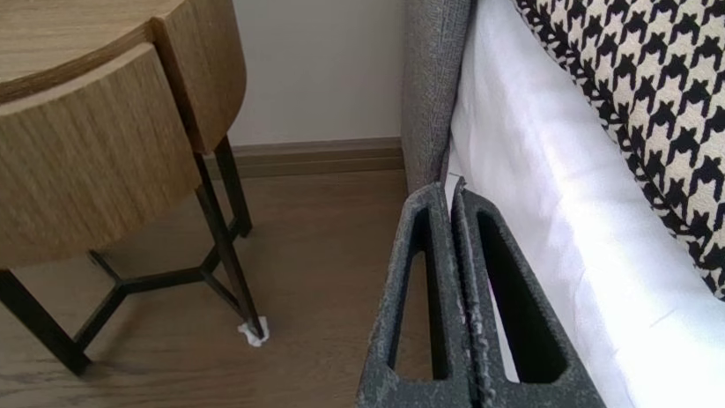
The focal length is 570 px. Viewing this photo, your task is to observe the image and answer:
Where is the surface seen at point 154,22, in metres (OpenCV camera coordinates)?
(-0.157, -0.138, 0.450)

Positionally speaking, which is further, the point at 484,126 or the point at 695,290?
the point at 484,126

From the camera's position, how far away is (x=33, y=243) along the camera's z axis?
1.578 ft

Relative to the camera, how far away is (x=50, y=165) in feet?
1.43

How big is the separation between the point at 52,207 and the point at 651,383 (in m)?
0.44

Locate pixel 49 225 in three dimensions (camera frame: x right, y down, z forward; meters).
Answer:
(-0.250, 0.018, 0.472)

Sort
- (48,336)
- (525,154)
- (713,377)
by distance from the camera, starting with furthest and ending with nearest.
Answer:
(48,336)
(525,154)
(713,377)

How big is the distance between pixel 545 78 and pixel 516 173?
59 millimetres

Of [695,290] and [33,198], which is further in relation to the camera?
[33,198]

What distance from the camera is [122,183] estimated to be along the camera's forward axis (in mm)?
484

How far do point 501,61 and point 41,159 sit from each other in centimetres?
33.6

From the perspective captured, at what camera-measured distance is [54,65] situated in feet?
1.37

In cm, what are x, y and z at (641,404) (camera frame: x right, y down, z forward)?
(11.3, 8.1, 22.0)

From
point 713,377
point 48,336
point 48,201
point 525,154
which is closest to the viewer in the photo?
point 713,377

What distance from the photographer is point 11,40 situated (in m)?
0.43

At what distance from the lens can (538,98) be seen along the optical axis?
32.3 cm

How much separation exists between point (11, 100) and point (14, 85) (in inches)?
0.48

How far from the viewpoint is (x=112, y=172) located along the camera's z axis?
0.47 m

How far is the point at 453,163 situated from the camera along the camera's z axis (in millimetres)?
630

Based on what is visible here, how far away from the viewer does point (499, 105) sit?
1.240 ft

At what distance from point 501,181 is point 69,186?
1.082ft

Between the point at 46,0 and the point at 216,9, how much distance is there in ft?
0.42
